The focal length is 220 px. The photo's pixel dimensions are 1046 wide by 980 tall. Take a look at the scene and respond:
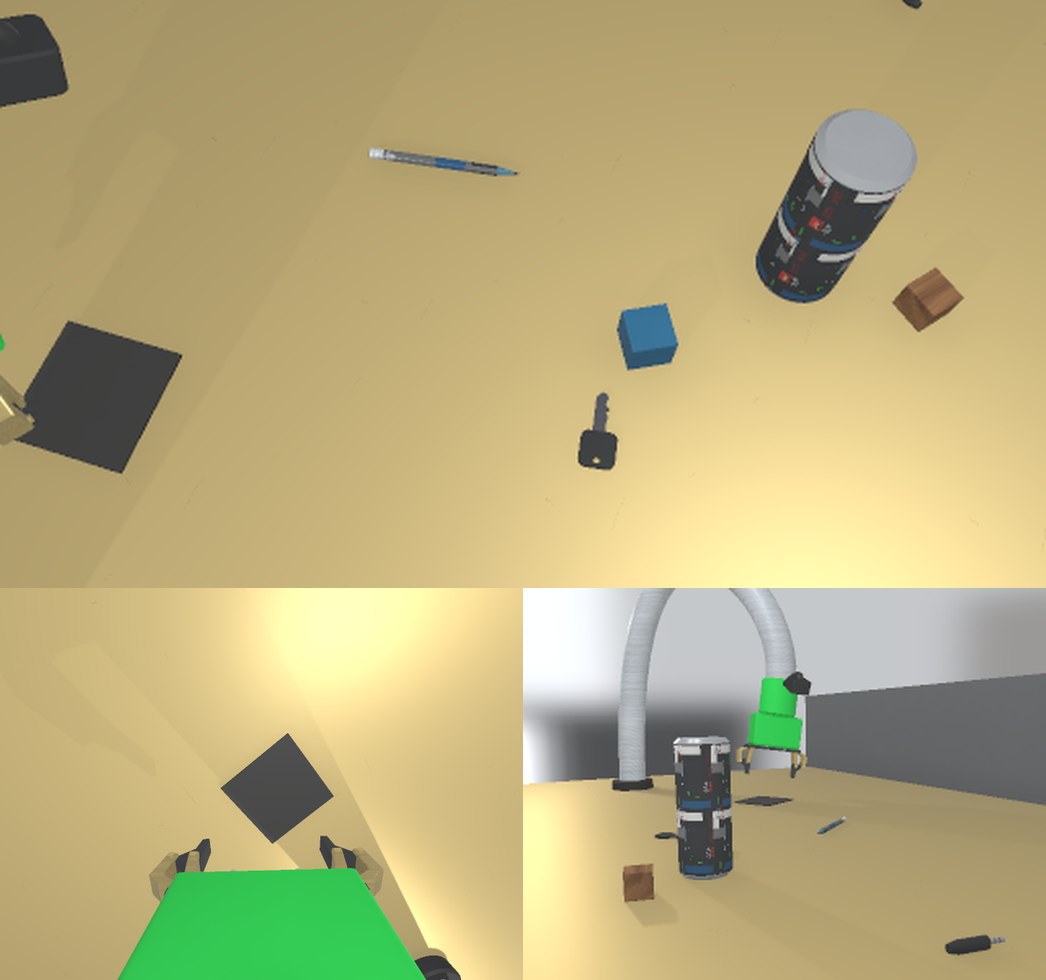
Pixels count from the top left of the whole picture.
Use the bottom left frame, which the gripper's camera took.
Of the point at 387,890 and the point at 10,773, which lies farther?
the point at 387,890

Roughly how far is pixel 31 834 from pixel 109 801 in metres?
0.071

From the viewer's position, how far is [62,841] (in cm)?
19.1

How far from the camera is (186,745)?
18.3cm

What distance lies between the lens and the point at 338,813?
0.728 feet

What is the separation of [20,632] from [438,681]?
0.328m

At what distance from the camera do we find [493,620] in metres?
0.189

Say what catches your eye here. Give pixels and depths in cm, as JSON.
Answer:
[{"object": "tile", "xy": [278, 789], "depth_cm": 20.2}]

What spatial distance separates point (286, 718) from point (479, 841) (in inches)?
10.99

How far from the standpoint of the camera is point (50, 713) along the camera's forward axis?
16.3 cm

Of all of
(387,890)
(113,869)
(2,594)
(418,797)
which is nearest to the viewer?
(2,594)

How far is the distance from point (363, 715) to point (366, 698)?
0.57 inches

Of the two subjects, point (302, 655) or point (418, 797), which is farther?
point (418, 797)

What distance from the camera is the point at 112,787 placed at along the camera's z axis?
7.25 inches

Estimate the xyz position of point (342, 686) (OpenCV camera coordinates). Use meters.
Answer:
(0.070, -0.084, 0.187)

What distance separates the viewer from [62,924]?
21.4 cm

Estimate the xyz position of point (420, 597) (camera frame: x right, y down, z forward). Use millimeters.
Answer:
(128, -151, 175)

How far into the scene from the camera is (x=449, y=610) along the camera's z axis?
181 mm
